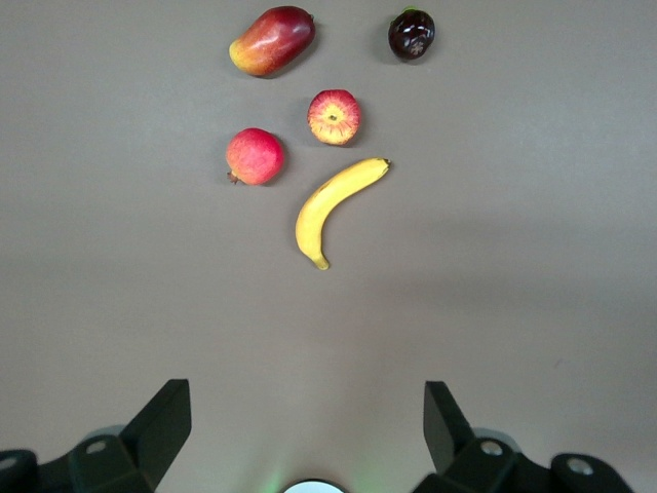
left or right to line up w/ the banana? right
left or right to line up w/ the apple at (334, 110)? right
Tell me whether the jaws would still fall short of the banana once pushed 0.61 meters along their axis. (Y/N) N
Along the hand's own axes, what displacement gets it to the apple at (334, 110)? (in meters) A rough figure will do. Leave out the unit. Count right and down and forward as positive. [0.01, -0.22, 0.38]
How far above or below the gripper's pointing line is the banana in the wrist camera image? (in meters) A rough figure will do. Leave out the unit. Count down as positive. -0.14
